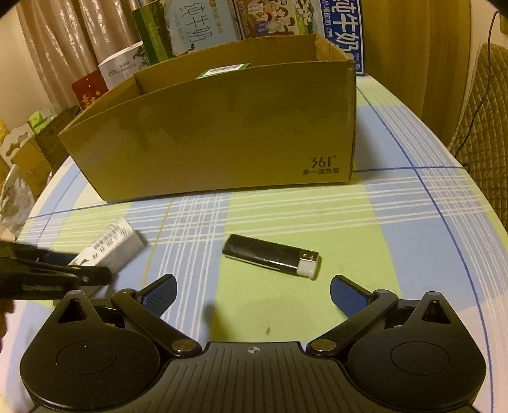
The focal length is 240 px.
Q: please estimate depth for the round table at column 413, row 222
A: About 19cm.
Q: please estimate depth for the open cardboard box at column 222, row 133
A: About 20cm.
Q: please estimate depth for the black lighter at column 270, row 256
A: About 19cm.
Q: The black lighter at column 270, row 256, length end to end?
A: About 8cm.
